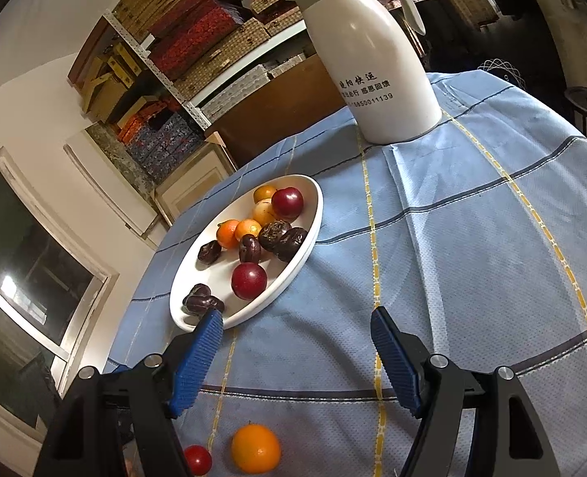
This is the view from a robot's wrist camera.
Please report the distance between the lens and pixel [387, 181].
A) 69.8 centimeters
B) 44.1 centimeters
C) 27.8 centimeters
C)
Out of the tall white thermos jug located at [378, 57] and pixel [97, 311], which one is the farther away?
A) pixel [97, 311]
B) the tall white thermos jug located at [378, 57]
A)
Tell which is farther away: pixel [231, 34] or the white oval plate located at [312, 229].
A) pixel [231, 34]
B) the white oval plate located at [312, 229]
A)
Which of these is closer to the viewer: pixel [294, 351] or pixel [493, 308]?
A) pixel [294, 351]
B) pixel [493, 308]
B)
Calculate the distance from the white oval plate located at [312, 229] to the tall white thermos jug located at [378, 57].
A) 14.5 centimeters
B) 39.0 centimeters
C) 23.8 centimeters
C)
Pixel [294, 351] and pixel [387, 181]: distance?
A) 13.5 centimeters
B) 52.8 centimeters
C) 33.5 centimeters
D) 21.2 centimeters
D)
